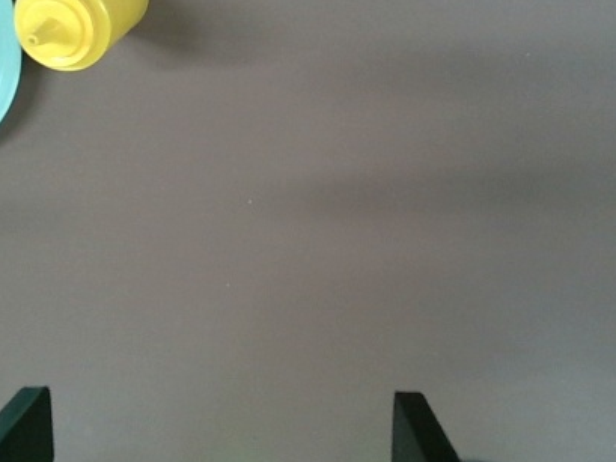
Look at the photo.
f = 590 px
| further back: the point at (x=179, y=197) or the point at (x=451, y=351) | The point at (x=451, y=351). |
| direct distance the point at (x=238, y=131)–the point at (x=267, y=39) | 74mm. |
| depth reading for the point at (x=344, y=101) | 445mm. |
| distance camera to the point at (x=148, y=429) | 583mm. |
